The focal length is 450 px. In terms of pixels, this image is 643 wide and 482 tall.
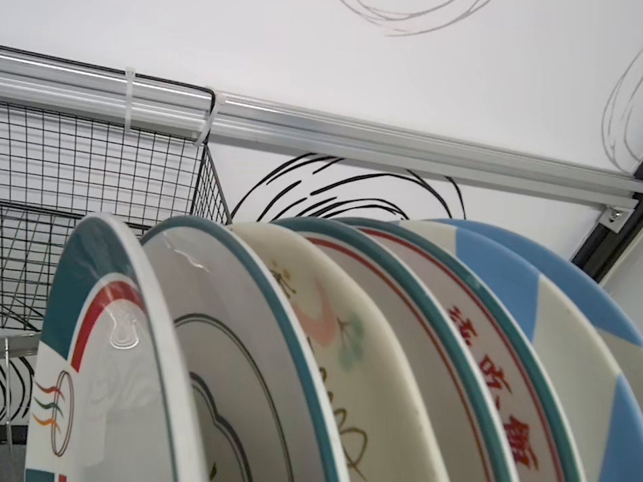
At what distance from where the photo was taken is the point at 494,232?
20.8 centimetres

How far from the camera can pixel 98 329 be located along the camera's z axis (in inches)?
6.11

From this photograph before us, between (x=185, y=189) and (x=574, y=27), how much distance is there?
39.8cm

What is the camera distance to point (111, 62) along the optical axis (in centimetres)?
36.5

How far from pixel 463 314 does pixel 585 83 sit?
476 millimetres

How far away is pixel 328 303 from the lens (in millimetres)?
132

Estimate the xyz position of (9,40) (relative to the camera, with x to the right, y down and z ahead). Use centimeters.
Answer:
(-25.0, -15.1, 33.1)

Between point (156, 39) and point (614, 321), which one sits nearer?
point (614, 321)

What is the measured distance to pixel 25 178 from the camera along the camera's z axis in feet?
1.203

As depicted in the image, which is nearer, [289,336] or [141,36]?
[289,336]

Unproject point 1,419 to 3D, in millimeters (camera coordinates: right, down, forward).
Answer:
(-417, 218, 504)

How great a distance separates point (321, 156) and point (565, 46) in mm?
251

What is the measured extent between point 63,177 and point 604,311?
39.4 centimetres

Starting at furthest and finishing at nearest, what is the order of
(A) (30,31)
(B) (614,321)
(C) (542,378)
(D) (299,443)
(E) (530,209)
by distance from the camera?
(E) (530,209) → (A) (30,31) → (B) (614,321) → (C) (542,378) → (D) (299,443)

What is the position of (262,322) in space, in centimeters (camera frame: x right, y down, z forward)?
(-1.6, 2.0, 11.6)

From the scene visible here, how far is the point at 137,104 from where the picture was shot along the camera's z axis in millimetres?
359

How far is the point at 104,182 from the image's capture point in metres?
0.394

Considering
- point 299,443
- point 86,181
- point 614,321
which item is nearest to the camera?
point 299,443

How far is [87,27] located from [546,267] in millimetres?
359

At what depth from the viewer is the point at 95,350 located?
0.518 ft

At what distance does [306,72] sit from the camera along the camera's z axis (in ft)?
1.414

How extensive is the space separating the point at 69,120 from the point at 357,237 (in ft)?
1.031
